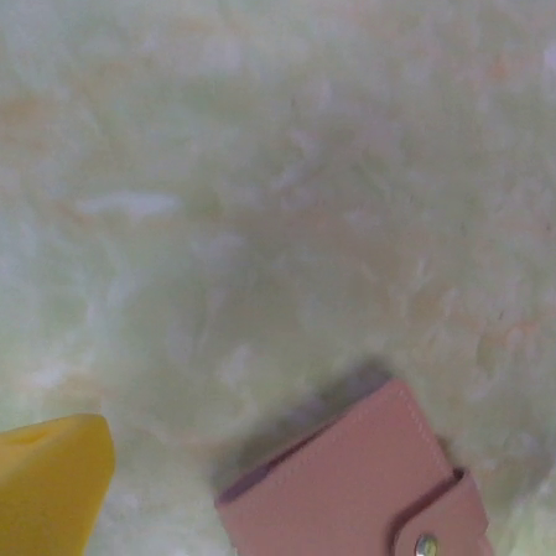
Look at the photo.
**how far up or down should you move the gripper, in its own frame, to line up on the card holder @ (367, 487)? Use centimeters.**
You'd move 7.5 centimeters down.

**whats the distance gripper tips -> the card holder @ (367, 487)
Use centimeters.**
8.4 centimeters in a straight line.

